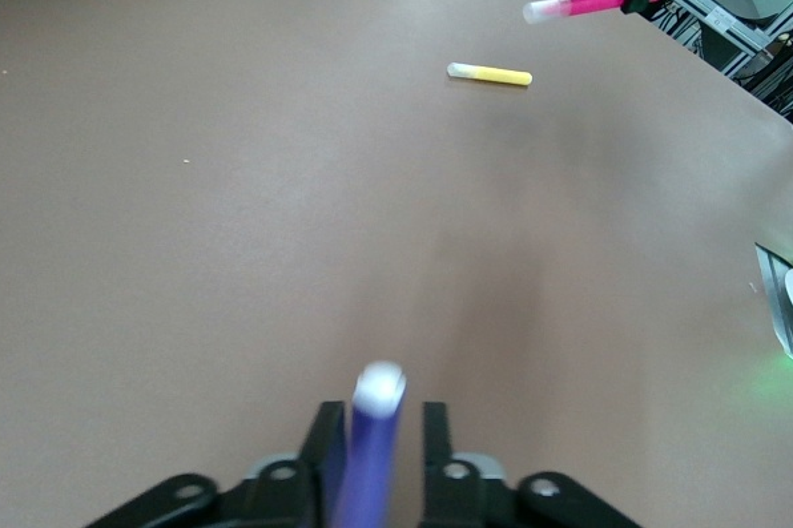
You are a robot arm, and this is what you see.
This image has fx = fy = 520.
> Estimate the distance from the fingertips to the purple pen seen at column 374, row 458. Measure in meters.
approx 0.019 meters
